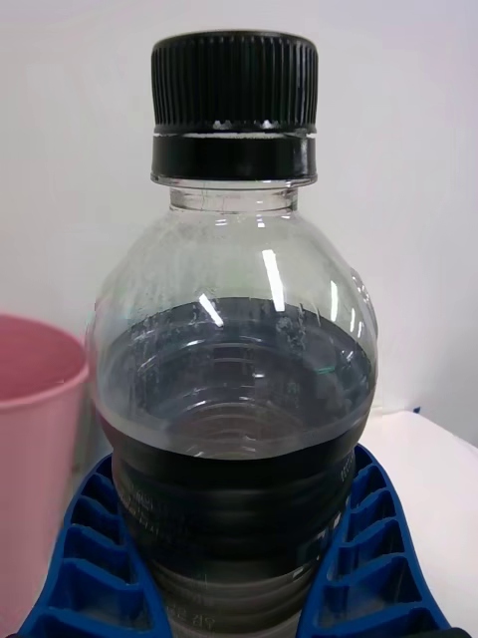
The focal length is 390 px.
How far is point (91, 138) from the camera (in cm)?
36.9
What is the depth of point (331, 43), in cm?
46.4
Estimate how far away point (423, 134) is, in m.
0.604
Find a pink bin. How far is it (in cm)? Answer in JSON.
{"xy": [36, 440], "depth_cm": 24.6}
